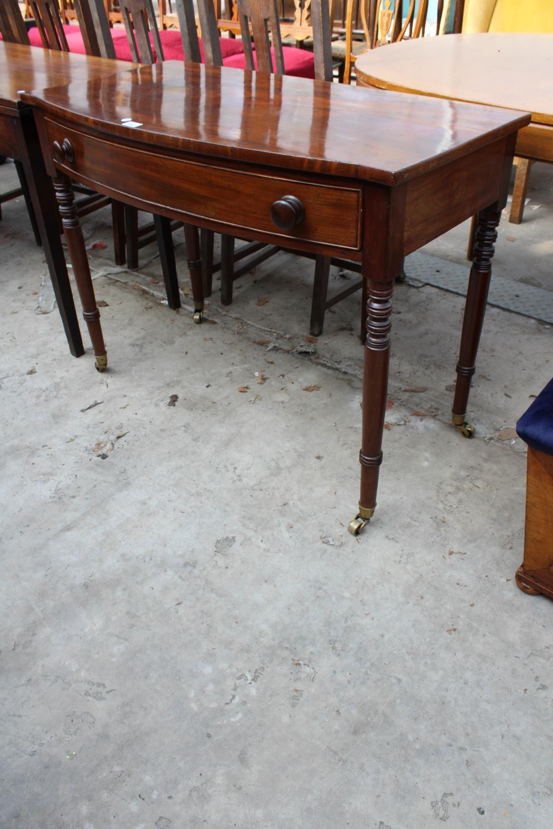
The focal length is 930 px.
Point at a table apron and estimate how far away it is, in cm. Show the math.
Position in the image: (215, 190)
Edge pixels: (43, 148), (359, 228)
Size in the image = sqrt((359 - 43)^2 + (228 - 148)^2) = 326 px
Actual size ≈ 69.0 cm
Distance = focal length * actual size / size in the image = 930 * 69.0 / 326 = 196.8 cm
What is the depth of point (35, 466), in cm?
245.3
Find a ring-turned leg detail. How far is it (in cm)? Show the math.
Position in the image: (373, 397)
Edge pixels: (358, 534), (383, 283)
Size in the image = sqrt((383 - 358)^2 + (534 - 283)^2) = 252 px
Actual size ≈ 53.8 cm
Distance = focal length * actual size / size in the image = 930 * 53.8 / 252 = 198.5 cm
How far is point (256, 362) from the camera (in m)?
2.867
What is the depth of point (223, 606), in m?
2.049
